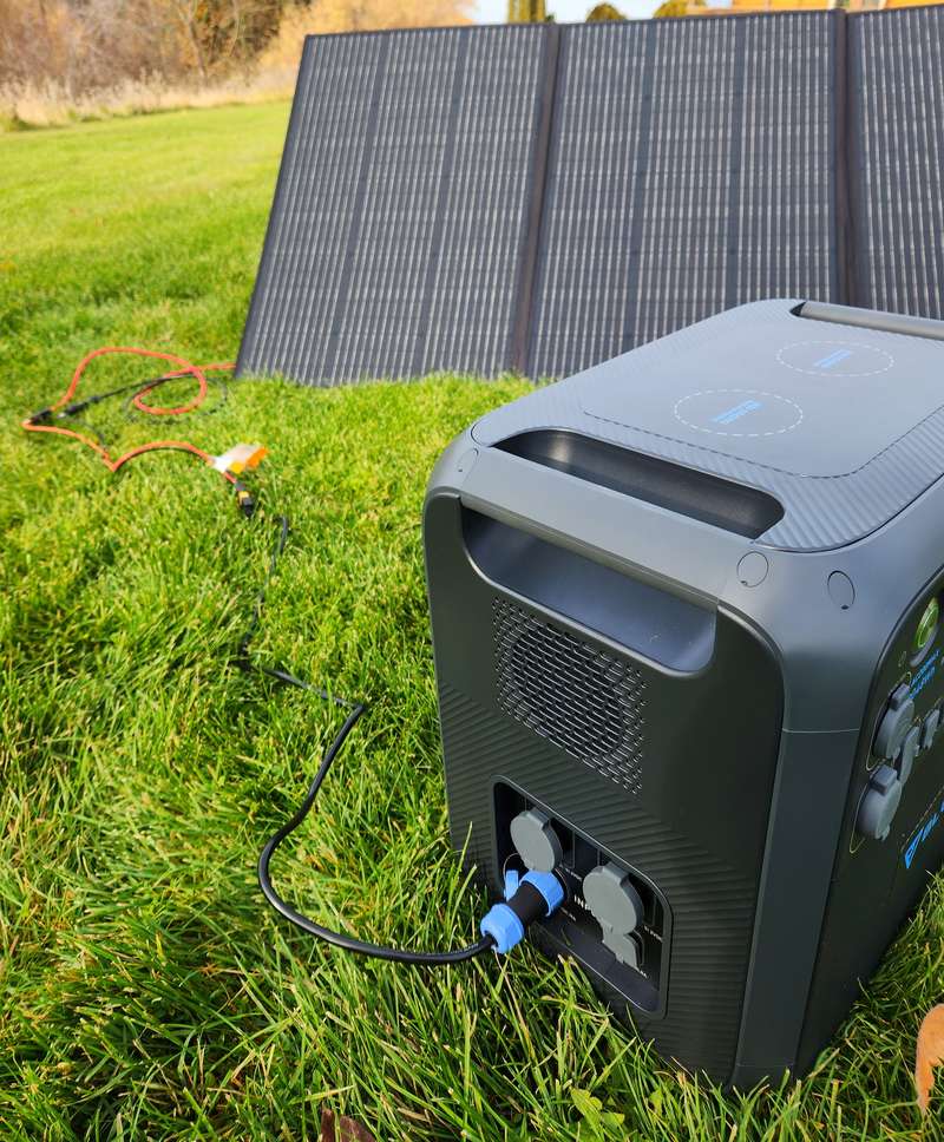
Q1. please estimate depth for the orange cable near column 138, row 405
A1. around 2.436 meters

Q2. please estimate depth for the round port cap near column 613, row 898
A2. around 0.956 meters

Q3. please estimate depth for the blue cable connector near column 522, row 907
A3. around 1.027 meters

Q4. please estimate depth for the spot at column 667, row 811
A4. around 0.875 meters

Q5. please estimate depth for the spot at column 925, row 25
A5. around 2.282 meters

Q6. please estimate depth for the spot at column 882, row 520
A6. around 0.808 meters

